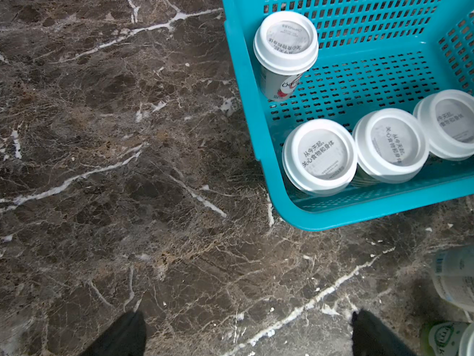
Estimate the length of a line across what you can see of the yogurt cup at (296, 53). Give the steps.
Real size ≈ 6.4 cm
Endpoints: (258, 60), (318, 50)
Size in the image = √((318 − 258)² + (60 − 50)²) = 61 px
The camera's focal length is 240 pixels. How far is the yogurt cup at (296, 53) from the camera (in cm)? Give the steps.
Depth = focal length × real size / size in the image = 240 × 6.4 / 61 = 25.2 cm
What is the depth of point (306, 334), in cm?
25.6
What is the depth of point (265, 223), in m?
0.287
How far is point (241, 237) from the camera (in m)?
0.281
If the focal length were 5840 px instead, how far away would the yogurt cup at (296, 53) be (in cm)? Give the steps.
Depth = focal length × real size / size in the image = 5840 × 6.4 / 61 = 612.7 cm
